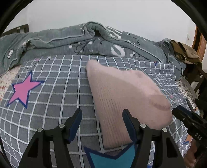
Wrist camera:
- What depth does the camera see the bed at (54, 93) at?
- 202 millimeters.
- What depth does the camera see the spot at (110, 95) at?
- 171 millimeters.
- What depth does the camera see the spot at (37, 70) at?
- 246 millimeters.
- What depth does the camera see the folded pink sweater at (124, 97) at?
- 165 millimeters.
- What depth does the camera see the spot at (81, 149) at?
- 117 millimeters.
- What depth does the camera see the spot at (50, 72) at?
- 258 millimeters.
